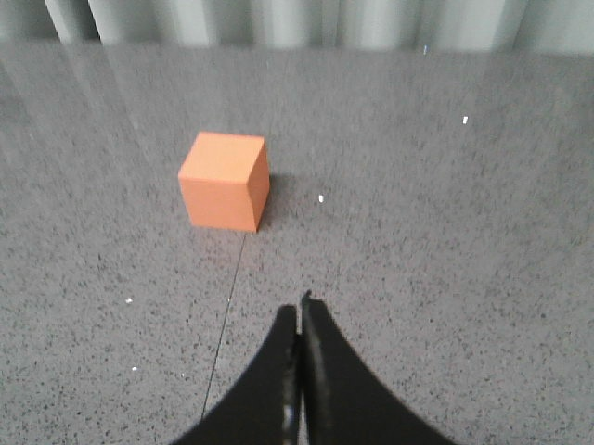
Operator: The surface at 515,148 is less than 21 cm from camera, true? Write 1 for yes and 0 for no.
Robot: 0
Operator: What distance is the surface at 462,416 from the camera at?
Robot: 29.7 cm
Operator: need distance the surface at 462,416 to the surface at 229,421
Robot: 27.8 cm
